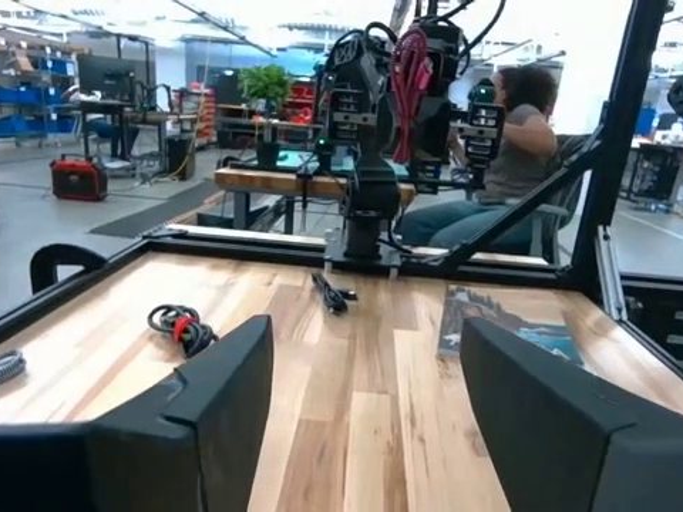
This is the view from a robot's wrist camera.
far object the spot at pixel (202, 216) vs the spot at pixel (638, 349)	the spot at pixel (202, 216)
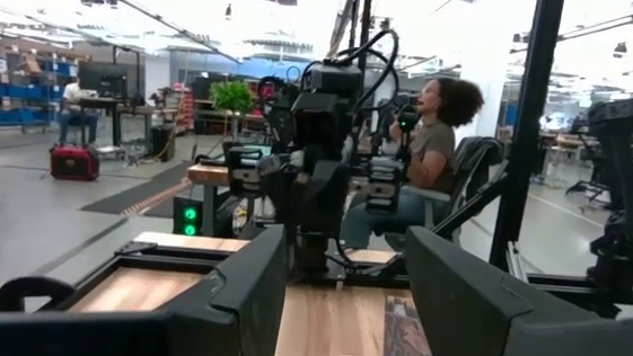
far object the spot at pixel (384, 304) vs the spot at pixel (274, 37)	the spot at pixel (274, 37)
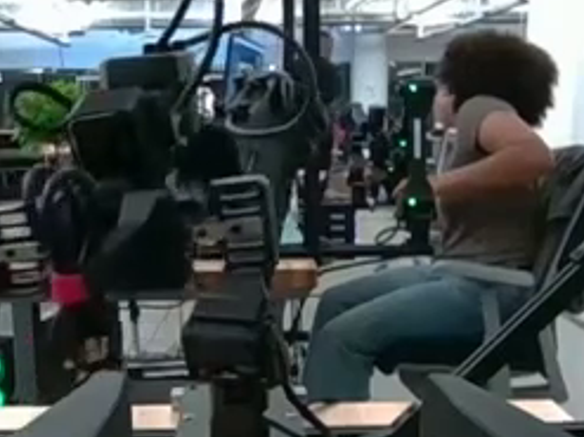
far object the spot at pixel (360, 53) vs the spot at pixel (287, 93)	the spot at pixel (360, 53)
